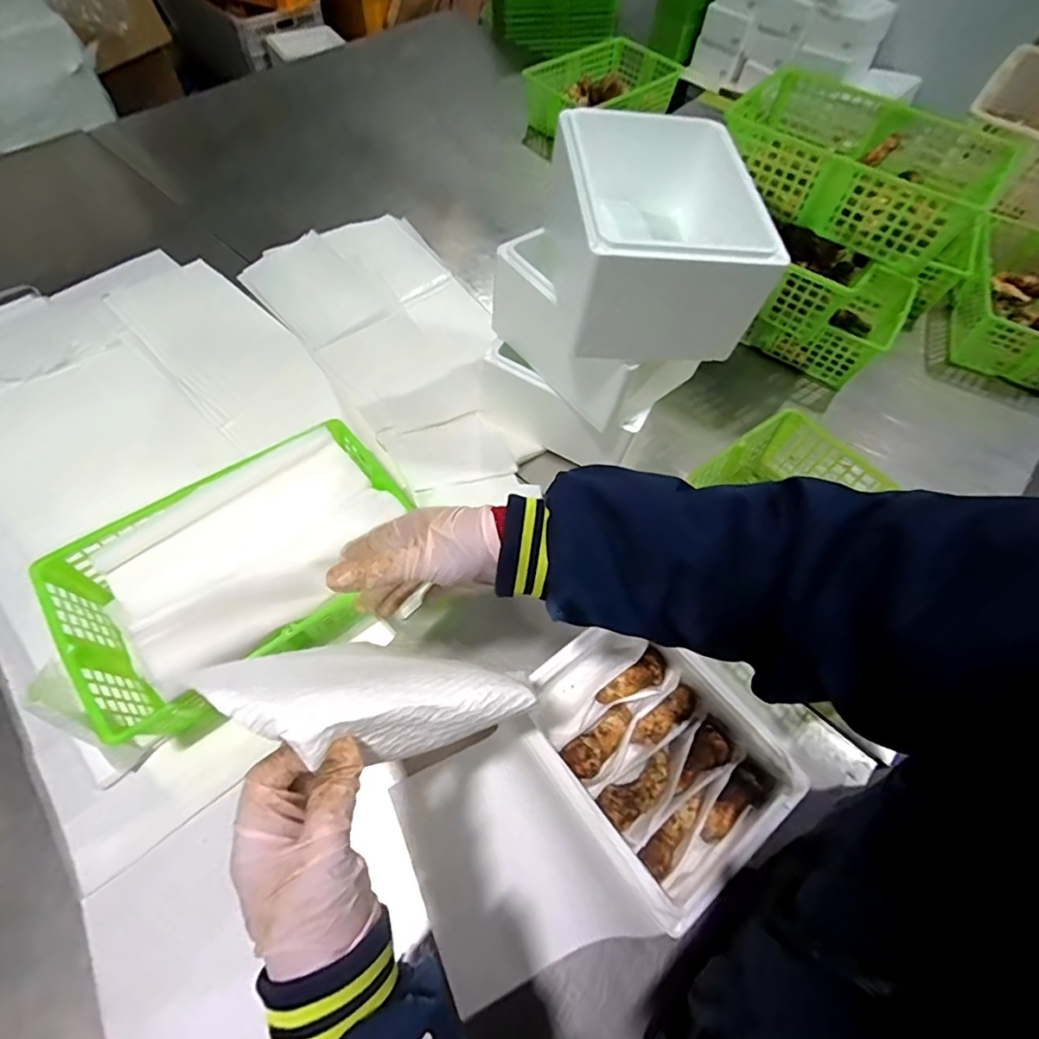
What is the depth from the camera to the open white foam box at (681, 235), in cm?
53.5
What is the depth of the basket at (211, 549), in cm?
60.1
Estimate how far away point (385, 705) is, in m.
0.306
